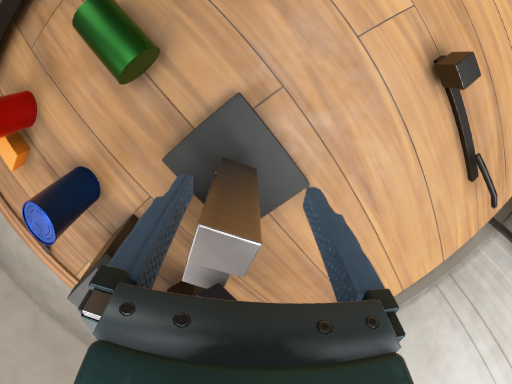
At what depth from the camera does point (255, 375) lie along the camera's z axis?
0.040 m

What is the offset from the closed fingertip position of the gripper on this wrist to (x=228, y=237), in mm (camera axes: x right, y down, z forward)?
(-15, 33, -1)

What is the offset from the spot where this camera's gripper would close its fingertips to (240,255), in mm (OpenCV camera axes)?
(-7, 49, 7)

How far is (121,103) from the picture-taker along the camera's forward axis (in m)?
0.286

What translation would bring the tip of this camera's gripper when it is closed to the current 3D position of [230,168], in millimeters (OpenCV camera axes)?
(-26, -27, 109)

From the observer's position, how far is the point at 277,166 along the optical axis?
0.314 metres

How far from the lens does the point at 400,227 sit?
391 millimetres

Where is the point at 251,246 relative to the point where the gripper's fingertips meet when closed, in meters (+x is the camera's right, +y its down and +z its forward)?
(0.001, 0.041, 0.003)

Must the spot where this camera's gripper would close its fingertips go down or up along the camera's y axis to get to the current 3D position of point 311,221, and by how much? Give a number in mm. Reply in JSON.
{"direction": "down", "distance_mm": 20}

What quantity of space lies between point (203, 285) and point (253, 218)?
117mm

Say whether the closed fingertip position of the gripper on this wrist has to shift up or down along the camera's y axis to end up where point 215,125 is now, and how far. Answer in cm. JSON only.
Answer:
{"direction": "up", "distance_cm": 8.4}

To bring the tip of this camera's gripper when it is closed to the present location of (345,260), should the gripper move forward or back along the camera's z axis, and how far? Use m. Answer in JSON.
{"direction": "back", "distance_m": 0.072}

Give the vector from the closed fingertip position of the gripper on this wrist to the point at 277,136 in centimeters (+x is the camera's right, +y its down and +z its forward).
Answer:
(3.4, -7.5, 14.8)

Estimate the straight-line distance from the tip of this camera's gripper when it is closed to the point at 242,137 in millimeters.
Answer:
145

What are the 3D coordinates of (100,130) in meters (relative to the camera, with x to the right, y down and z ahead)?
(-0.240, -0.095, 0.301)

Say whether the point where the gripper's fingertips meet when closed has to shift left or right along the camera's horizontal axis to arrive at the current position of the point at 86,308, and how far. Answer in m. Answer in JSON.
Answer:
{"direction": "left", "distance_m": 0.048}

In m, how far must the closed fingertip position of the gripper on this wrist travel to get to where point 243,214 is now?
0.035

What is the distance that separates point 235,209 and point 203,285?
0.378ft

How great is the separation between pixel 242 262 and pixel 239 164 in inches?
6.05

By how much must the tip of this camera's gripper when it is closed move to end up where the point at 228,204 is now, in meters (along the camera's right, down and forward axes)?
(-0.019, 0.011, 0.034)
